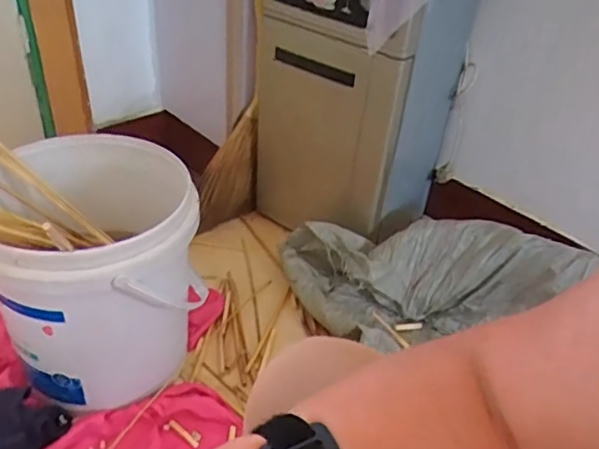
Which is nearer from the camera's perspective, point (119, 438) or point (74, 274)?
point (74, 274)

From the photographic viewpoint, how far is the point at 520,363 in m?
0.286

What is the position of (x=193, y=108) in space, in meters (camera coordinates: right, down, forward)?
(-0.227, -0.250, 1.240)

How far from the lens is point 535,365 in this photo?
0.908 ft

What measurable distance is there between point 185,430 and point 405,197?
0.668 m

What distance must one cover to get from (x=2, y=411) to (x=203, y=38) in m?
0.746

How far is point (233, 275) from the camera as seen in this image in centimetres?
107.3

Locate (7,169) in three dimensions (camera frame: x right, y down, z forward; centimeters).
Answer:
(-40.1, -7.5, 79.4)

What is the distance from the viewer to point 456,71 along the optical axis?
988 millimetres

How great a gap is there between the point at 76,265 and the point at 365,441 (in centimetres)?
48.4

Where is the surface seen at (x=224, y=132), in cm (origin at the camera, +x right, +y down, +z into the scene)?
(-15.7, -19.3, 121.2)

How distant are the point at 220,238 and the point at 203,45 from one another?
15.13 inches

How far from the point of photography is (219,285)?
42.31 inches

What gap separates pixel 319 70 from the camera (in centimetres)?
93.9

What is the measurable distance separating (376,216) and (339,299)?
0.167m

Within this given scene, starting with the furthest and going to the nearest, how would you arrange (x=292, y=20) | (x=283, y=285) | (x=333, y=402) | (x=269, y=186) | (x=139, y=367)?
(x=269, y=186)
(x=283, y=285)
(x=292, y=20)
(x=139, y=367)
(x=333, y=402)

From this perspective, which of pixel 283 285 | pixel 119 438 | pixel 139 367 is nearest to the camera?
pixel 119 438

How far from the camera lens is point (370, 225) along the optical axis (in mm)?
1072

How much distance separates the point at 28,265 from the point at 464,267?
659 mm

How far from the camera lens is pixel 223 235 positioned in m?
1.161

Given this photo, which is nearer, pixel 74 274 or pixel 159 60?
pixel 74 274

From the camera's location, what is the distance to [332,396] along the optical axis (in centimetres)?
29.0

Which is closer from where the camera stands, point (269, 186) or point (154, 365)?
point (154, 365)
